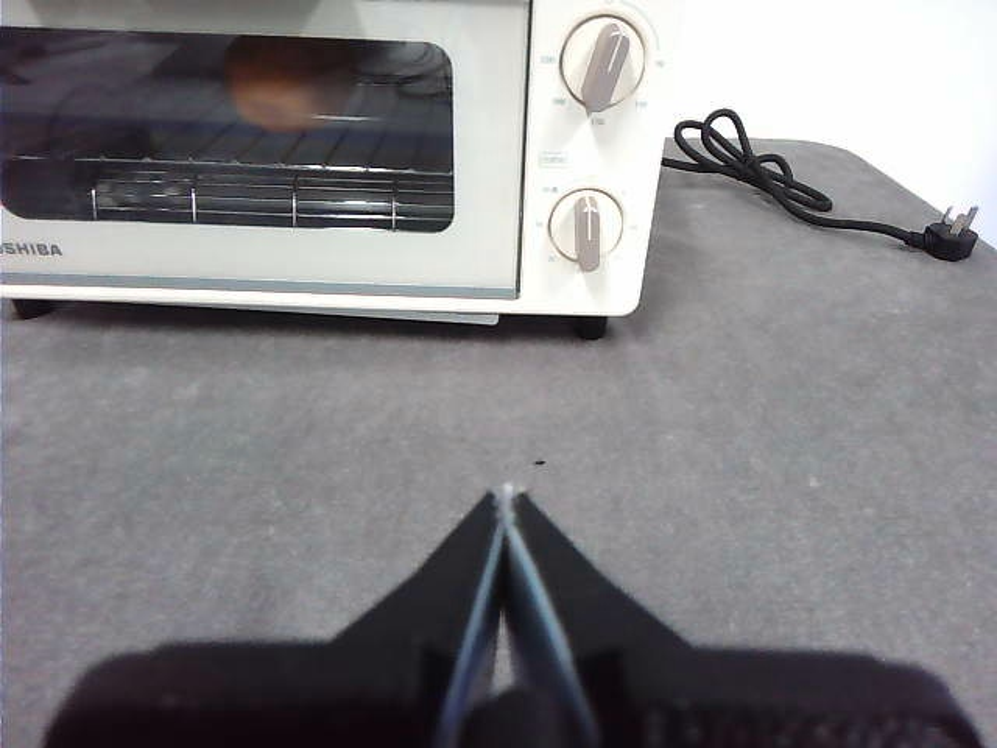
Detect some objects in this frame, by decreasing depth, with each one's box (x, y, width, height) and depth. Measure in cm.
- black power cord: [662, 109, 316, 153]; 52.4 cm
- white toaster oven: [0, 0, 673, 323]; 33.5 cm

